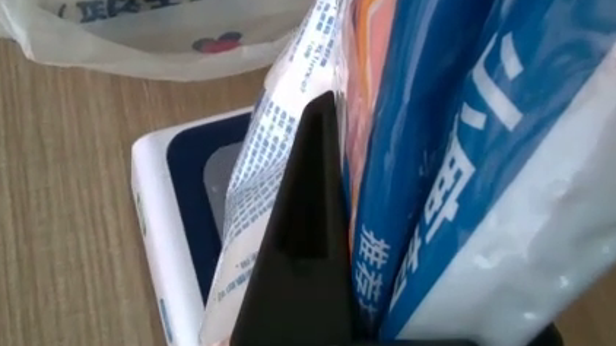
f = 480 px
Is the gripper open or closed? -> It's hard to tell, since only one dark finger can be seen clearly.
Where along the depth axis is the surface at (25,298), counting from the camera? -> around 8.1 inches
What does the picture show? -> A dark gripper finger is against a shiny blue and white plastic package with Chinese writing, above a wood-grain surface with a white and dark blue object and a translucent plastic bag.
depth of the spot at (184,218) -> around 8.5 inches
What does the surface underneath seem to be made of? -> Wood or wood-look laminate
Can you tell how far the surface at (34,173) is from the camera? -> around 8.8 inches
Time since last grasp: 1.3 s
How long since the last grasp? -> 1.3 s
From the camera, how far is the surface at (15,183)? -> around 8.6 inches
